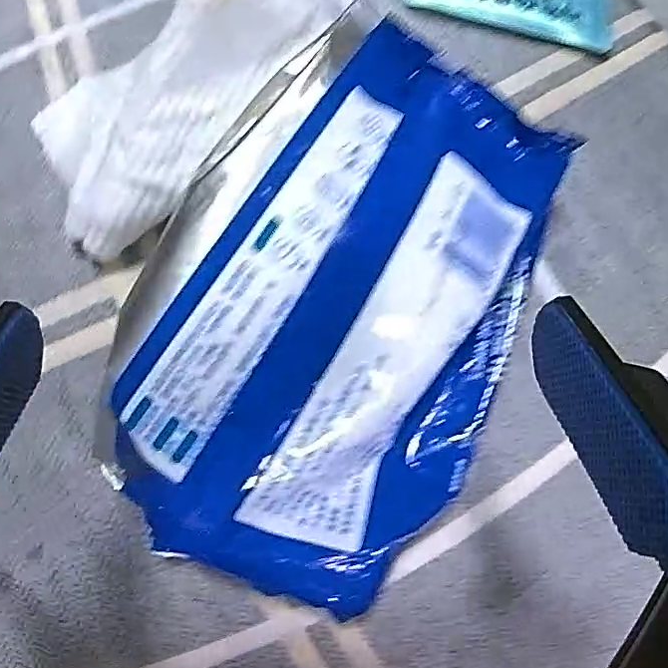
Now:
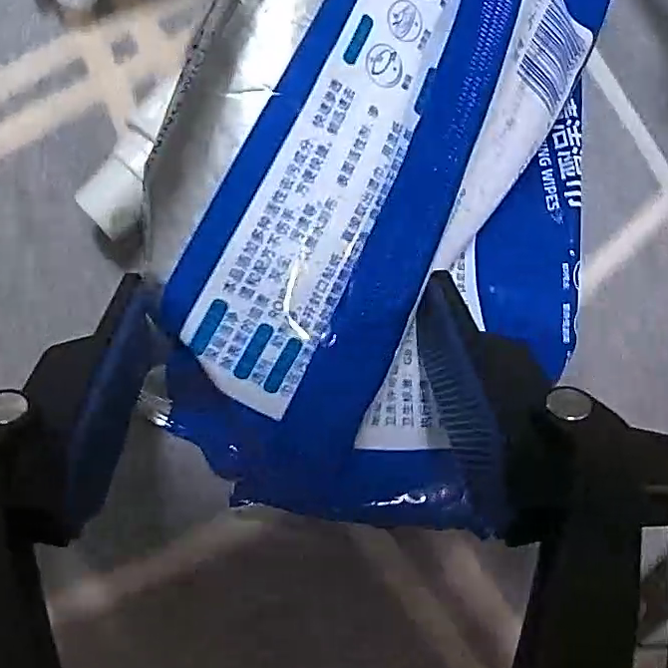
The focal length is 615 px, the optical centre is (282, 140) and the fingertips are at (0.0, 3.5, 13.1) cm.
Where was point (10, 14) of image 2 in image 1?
[57, 253]
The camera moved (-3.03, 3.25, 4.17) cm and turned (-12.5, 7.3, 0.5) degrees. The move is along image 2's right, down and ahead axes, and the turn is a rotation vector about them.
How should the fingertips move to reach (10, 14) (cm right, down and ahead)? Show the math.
Same point in image 1: (57, 253)
Lens distortion: too large to triangulate
Estimated depth ≈ 15.9 cm
Right of the camera ≈ -7.7 cm
Down from the camera ≈ -3.6 cm
From the fingertips = (right, down, depth) − fingertips = (-7.7, -3.6, 15.9) − (0.0, 3.5, 13.1) = (-7.7, -7.1, 2.8) cm
Between the fingers? no
